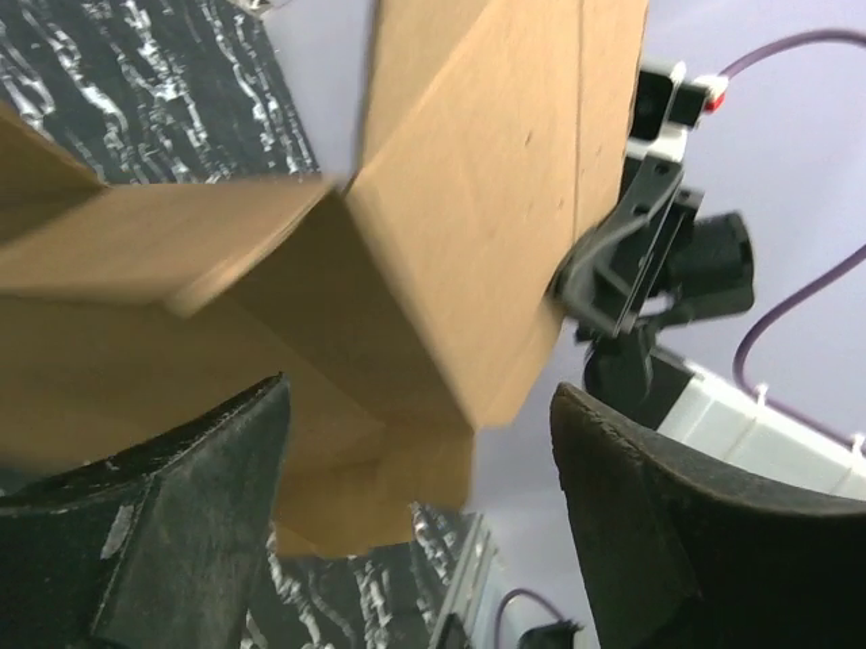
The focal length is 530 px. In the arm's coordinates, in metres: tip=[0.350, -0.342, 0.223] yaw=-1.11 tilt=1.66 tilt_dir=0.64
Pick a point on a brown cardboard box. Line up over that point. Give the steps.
Brown cardboard box: at (531, 149)
Going straight down, the gripper lands: left of the image
Gap right in the image ~ -0.034 m, ignoring height (the point only appears right of the landing spot because of the viewpoint)
Gap up in the image ~ 0.044 m
Image right, in the arm's axes = (cos(yaw), sin(yaw)) = (cos(-1.11), sin(-1.11)) = (0.445, -0.896)
Image up, in the arm's axes = (-sin(yaw), cos(yaw)) = (0.896, 0.445)
Move = gap right * image right + gap up * image up = -0.034 * (0.445, -0.896) + 0.044 * (0.896, 0.445) = (0.024, 0.050) m
Goal = tip + move = (0.350, -0.342) + (0.024, 0.050) = (0.374, -0.292) m
Length of the move = sqrt(0.024**2 + 0.050**2) = 0.055 m
Lined up before the move (within 0.02 m)? 0.055 >= 0.02, so no
